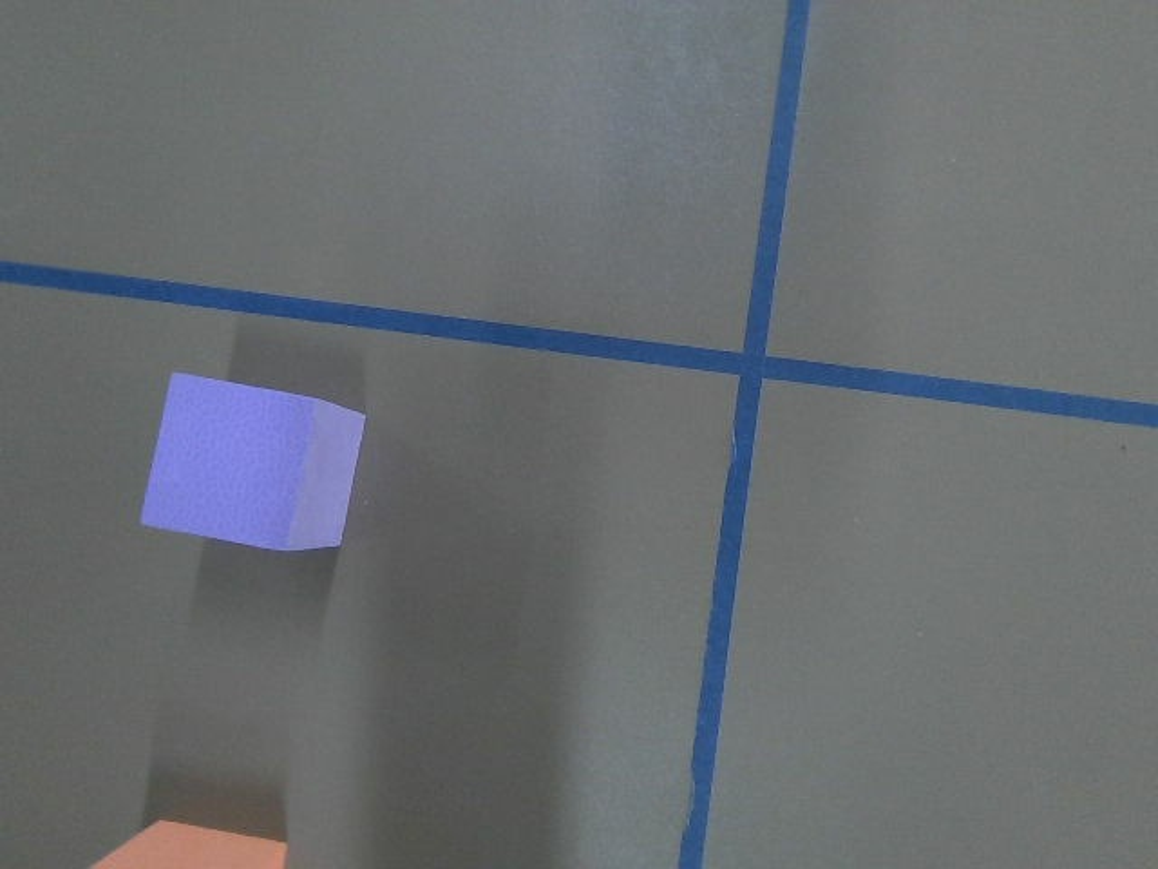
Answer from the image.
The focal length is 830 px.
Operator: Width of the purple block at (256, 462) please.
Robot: 80 millimetres.
